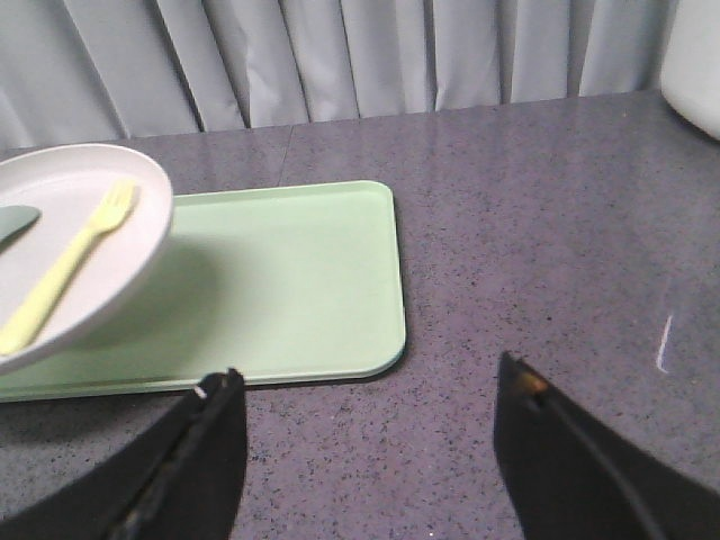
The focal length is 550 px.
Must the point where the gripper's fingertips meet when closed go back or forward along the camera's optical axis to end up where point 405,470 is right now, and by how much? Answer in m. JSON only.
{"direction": "forward", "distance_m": 0.211}

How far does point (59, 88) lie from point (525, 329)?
672 millimetres

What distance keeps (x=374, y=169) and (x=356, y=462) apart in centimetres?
37.3

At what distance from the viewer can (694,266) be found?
17.54 inches

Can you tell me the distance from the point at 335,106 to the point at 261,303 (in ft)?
1.25

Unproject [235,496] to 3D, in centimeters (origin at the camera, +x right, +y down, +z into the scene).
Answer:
(-2.3, 4.6, 10.8)

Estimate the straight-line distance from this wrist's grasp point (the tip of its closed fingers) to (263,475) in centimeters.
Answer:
24.8

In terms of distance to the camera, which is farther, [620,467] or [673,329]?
[673,329]

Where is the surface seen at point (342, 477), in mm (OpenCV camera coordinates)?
(-8, 130, 329)

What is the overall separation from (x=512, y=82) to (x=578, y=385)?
1.581 ft

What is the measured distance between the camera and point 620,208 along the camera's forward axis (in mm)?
520

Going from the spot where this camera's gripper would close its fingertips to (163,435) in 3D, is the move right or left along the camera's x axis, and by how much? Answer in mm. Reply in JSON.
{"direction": "left", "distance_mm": 33}

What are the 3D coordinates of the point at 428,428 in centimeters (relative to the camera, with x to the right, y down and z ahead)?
(4.5, 10.8, 35.0)

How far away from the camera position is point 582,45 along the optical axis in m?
0.70

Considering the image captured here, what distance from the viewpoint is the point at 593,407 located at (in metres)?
0.35

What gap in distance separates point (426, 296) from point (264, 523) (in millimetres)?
210

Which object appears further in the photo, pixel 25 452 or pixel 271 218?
pixel 271 218

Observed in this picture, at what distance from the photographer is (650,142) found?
0.61m

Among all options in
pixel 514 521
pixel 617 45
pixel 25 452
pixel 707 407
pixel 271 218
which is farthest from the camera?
pixel 617 45

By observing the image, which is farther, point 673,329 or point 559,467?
point 673,329

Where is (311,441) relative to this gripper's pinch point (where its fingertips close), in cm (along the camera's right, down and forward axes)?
(-3.1, 8.4, 23.4)

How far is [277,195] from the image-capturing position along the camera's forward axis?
0.59 meters

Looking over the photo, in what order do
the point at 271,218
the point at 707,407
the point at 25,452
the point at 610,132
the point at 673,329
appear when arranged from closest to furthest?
1. the point at 707,407
2. the point at 25,452
3. the point at 673,329
4. the point at 271,218
5. the point at 610,132

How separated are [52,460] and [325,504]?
0.18 m

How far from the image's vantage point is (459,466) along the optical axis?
32.7 centimetres

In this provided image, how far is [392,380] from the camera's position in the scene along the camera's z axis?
1.254ft

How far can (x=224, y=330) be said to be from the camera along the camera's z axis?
17.11 inches
